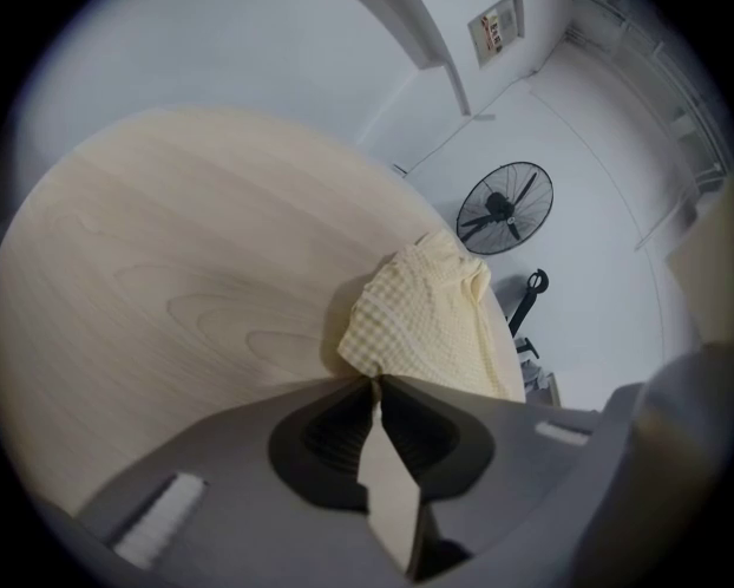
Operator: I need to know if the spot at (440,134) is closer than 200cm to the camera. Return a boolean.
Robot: true
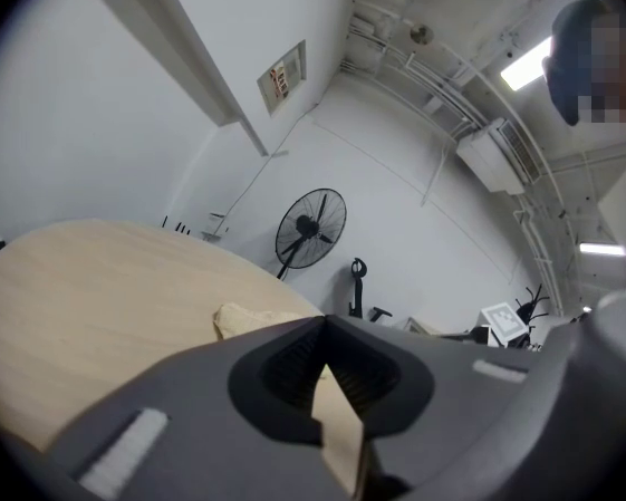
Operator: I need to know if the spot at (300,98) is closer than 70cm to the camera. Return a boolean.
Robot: false
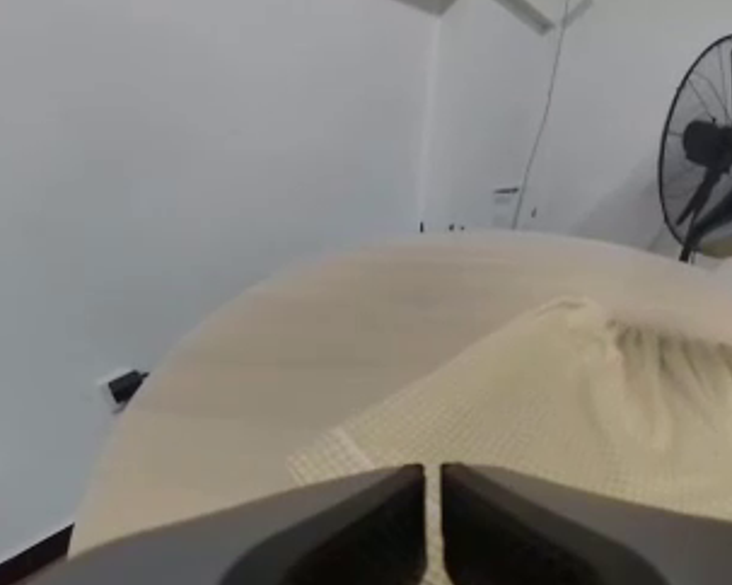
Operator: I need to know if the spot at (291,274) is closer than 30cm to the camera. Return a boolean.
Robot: false
